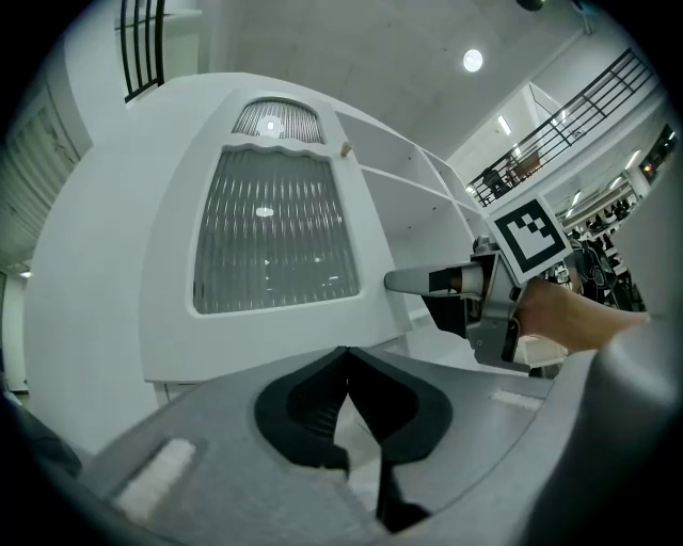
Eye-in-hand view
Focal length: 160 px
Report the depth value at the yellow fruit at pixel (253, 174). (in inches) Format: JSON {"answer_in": null}
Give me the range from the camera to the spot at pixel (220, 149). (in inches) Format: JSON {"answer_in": 6.7}
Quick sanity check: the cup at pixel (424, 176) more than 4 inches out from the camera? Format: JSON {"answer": null}
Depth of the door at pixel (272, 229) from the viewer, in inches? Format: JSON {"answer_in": 6.9}
